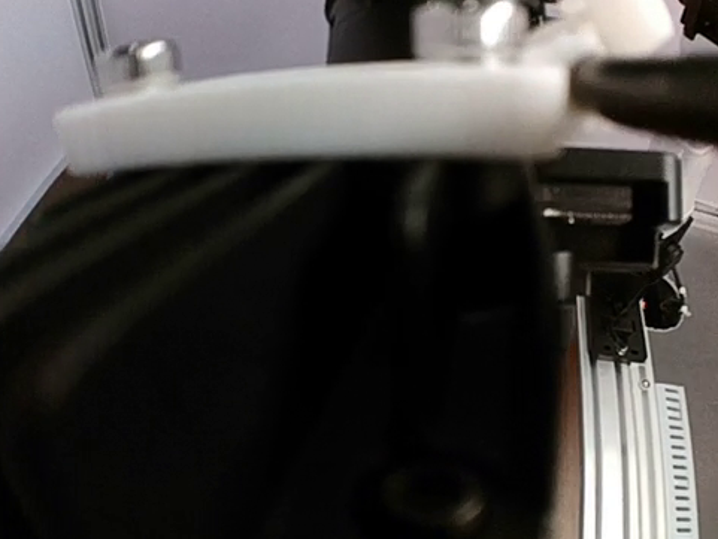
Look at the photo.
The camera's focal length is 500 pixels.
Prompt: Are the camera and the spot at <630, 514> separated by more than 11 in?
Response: Yes.

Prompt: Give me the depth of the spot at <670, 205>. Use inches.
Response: Measured from the camera, the spot at <670, 205> is 3.1 in away.

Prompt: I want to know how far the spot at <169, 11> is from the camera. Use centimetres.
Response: Looking through the camera, the spot at <169, 11> is about 60.6 cm away.

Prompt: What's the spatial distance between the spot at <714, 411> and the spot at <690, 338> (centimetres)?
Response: The actual distance between the spot at <714, 411> and the spot at <690, 338> is close to 9.7 cm.

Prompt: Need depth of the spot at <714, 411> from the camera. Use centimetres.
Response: From the lens, the spot at <714, 411> is about 44.1 cm away.

